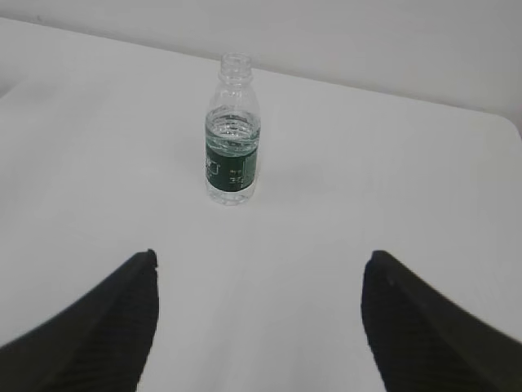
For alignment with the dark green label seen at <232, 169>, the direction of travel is left.
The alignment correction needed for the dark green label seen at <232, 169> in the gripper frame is 0.02 meters to the left and 0.09 meters down.
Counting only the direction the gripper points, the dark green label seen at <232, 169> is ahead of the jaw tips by 0.30 meters.
